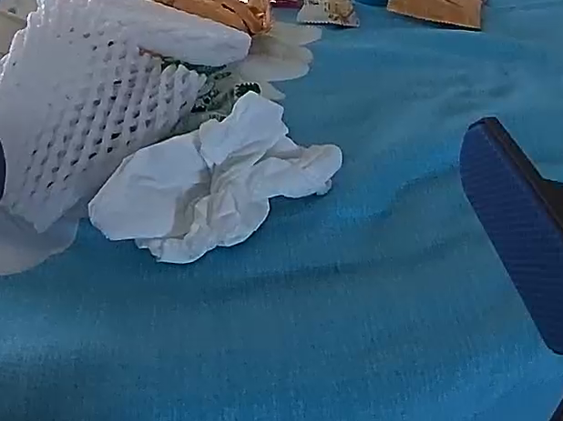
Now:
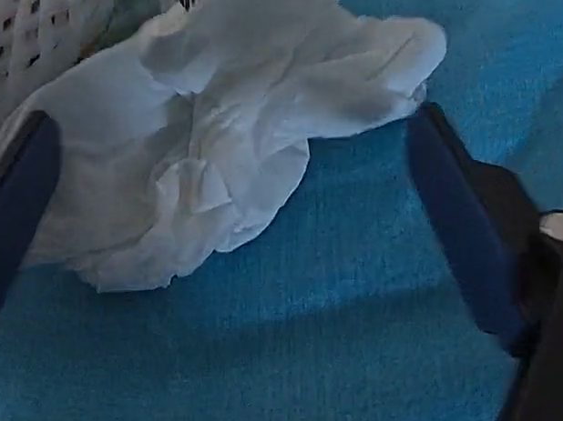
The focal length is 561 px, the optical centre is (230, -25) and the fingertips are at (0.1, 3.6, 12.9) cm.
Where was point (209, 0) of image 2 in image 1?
[229, 120]
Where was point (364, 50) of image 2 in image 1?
[300, 157]
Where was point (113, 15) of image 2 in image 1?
[176, 125]
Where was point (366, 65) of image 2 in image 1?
[302, 162]
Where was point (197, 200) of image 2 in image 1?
[216, 213]
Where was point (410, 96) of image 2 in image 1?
[325, 182]
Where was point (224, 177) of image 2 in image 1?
[233, 198]
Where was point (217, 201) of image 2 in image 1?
[229, 210]
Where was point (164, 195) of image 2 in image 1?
[199, 210]
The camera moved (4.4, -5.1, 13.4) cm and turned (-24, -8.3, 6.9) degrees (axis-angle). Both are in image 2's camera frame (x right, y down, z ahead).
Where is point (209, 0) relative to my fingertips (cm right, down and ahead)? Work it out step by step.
Same point in image 1: (229, 120)
Lens distortion: small
Without the rotation = (229, 120) rotated by (24, 8.3, -6.9) degrees = (314, -124)
Shift in y = -124 − 0 = -124 px
Pixels from centre = -124 − (-25) = -99 px
Depth = (focal length × move down − pixels from centre × move ahead) ÷ shift = (561 × (-5.1) − (-99) × 13.4) ÷ (-124) = (-2861.1 − (-1326.6)) ÷ (-124) = -1534.5 ÷ (-124) = 12.4 cm
Right of the camera = (x − centre x) × depth ÷ focal length = (209 − 230) × 12.4 ÷ 561 = -0.5 cm
Down from the camera = (y − centre y) × depth ÷ focal length = (0 − (-25)) × 12.4 ÷ 561 = 0.6 cm
From the fingertips = (right, down, depth) − fingertips = (-0.5, 0.6, 12.4) − (0.1, 3.6, 12.9) = (-0.6, -3.0, -0.5) cm
Is that point where the fingertips would close? no
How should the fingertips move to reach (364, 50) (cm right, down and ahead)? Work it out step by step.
Same point in image 1: (300, 157)
Lens distortion: too large to triangulate
Depth by eye ≈ 13.9 cm
Right of the camera = (x − centre x) × depth ÷ focal length = (364 − 230) × 13.9 ÷ 561 = 3.3 cm
Down from the camera = (y − centre y) × depth ÷ focal length = (50 − (-25)) × 13.9 ÷ 561 = 1.9 cm
From the fingertips = (right, down, depth) − fingertips = (3.3, 1.9, 13.9) − (0.1, 3.6, 12.9) = (3.2, -1.7, 1.0) cm
Is that point where the fingertips would close? maybe
